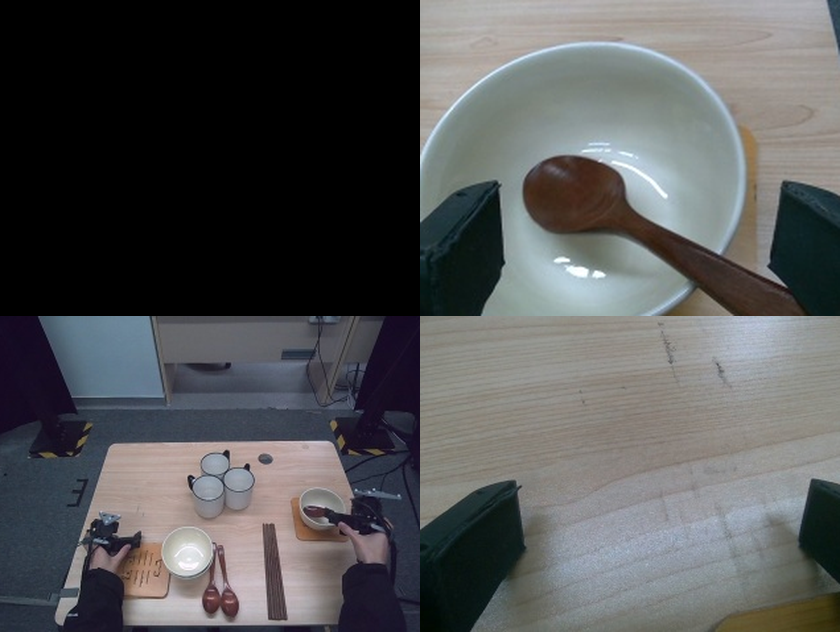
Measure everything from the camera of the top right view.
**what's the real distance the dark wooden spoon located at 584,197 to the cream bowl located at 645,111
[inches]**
roughly 2.0 in

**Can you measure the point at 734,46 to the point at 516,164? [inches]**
roughly 6.4 in

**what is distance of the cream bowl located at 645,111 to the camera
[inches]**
roughly 7.0 in

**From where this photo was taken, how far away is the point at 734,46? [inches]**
roughly 10.0 in

